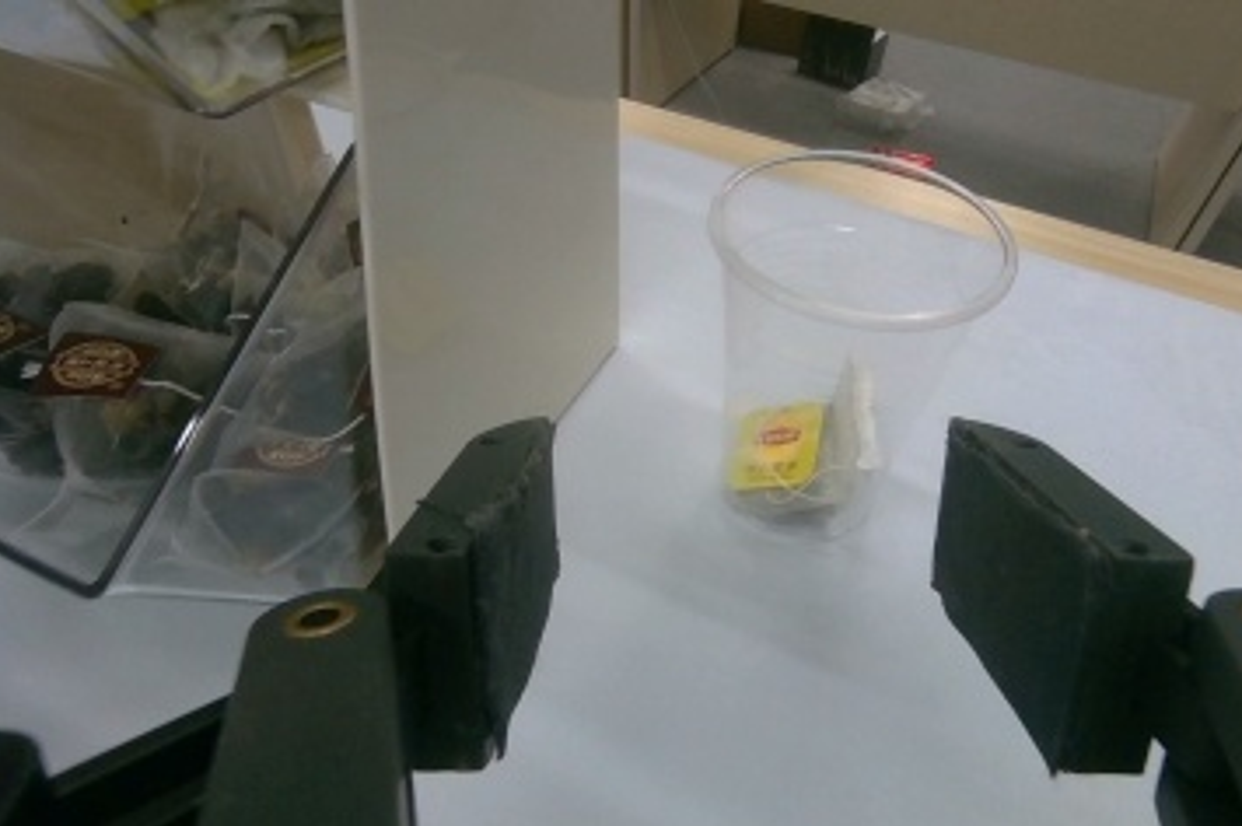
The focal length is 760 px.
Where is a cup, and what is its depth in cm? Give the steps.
Pixel: (865, 253)
Edges: (725, 459), (912, 163)
Size in the image = sqrt((912 - 725)**2 + (459 - 163)**2) = 350 px
Physical size ~ 9.3 cm
Depth = focal length * physical size / size in the image = 760 * 9.3 / 350 = 20.2 cm
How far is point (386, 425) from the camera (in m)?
0.17
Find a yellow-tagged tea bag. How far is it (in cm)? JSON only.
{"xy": [774, 463], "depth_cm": 20.7}
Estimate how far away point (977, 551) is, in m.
0.09
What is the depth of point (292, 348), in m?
0.15
